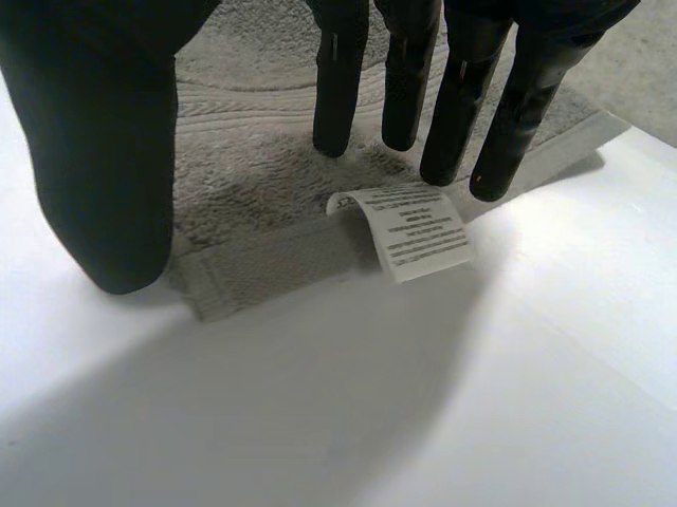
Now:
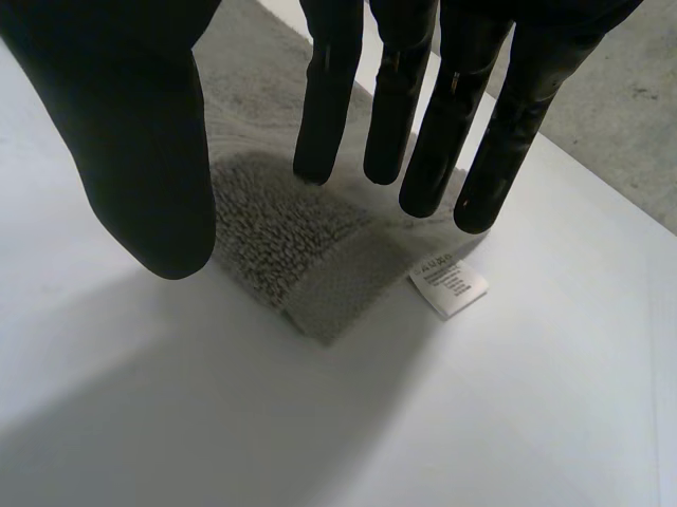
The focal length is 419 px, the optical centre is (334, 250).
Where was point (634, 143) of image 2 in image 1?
out of view
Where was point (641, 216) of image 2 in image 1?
out of view
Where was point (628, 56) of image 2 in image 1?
out of view
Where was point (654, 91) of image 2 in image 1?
out of view
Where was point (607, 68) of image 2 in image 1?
out of view
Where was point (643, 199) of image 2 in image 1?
out of view
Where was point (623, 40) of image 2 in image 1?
out of view
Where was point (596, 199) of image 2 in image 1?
out of view
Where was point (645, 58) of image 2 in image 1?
out of view
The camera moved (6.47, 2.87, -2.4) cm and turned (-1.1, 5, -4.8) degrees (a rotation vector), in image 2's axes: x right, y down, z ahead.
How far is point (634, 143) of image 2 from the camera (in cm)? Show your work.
In image 1: out of view, so can't triangulate
Depth ≈ 54.3 cm
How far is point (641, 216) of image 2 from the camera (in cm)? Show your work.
In image 1: out of view, so can't triangulate
Depth ≈ 52.3 cm
